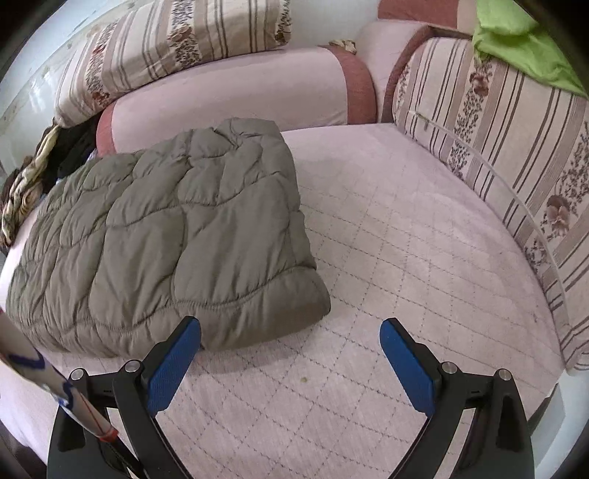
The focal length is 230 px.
Distance from camera to pixel (x=320, y=385): does it exceed 3 inches? (yes/no)

Yes

For the log: distance between the folded garment near (x=165, y=235) and pixel (x=309, y=423)? In inches, please. Reply in plain English.

Around 7.8 inches.

farther from camera: the folded garment near (x=165, y=235) or pixel (x=447, y=283)? Reply in plain English.

pixel (x=447, y=283)

depth from camera for pixel (x=309, y=423)
In inches, please. Reply in plain English.

Somewhere near 6.0 inches.

I'd like the distance from the camera to pixel (x=393, y=436). In inches, please. Reply in plain English.

Its depth is about 5.3 inches.

Looking at this photo, what's the depth of pixel (x=152, y=300)? In inches, please. Reply in plain English.

That's 5.4 inches.

which one is more distant pixel (x=378, y=174) or pixel (x=350, y=397)
Reply in plain English.

Pixel (x=378, y=174) is the farther one.

